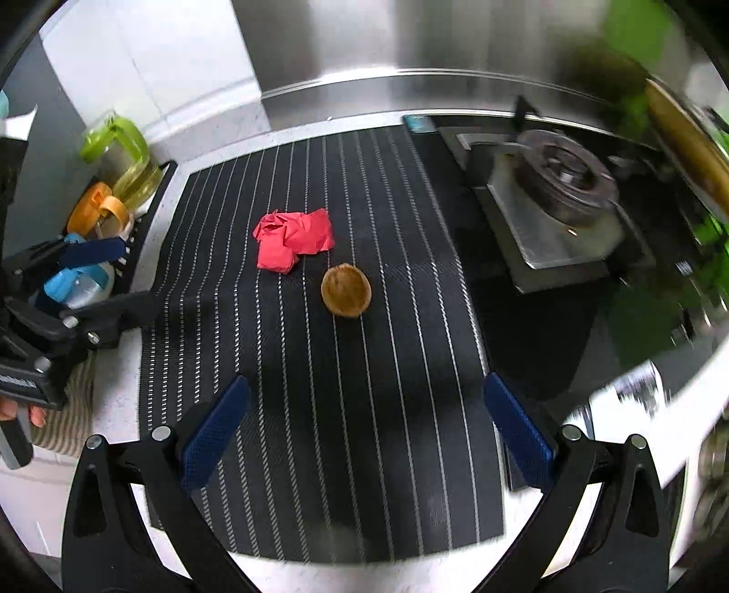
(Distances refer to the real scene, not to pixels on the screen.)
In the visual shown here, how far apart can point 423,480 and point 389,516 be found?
3.4 centimetres

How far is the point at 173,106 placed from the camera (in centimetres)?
25.6

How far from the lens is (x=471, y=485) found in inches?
5.77

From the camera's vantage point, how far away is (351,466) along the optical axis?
16.1 cm

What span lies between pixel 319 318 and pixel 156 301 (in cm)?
11.9

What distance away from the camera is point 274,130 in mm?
330

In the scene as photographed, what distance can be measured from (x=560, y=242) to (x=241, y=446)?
0.313 m

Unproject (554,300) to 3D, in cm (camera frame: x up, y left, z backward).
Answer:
(-0.4, -15.7, -19.0)

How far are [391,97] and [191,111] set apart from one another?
279 mm

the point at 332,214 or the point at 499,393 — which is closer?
the point at 499,393

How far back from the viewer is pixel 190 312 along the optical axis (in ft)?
0.719

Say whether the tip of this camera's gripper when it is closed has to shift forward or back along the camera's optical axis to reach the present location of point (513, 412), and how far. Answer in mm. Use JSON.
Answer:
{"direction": "back", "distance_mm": 52}

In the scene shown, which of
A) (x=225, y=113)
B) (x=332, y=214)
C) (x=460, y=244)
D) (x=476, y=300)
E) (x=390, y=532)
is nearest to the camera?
(x=390, y=532)

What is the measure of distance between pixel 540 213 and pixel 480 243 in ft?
0.255

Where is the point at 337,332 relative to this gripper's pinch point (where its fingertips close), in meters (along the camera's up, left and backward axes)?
(0.010, 0.019, -0.071)

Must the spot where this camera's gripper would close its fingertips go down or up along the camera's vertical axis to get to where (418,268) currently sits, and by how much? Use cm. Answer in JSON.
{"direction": "up", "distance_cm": 5.7}

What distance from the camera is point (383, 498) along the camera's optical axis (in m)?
0.149

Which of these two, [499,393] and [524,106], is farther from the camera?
[524,106]

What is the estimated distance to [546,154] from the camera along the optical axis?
0.702ft

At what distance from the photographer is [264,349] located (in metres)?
0.200

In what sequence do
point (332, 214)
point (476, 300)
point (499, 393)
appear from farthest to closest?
point (332, 214)
point (476, 300)
point (499, 393)

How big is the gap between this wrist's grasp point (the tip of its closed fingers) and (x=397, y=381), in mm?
61

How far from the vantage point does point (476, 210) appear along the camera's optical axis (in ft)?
0.767

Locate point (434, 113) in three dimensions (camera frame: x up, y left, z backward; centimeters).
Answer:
(24.9, -9.9, -31.7)

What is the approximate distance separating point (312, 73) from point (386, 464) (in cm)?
41.5

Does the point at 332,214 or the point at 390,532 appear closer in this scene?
the point at 390,532

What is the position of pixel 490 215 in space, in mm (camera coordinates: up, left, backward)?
(71, -113, -223)
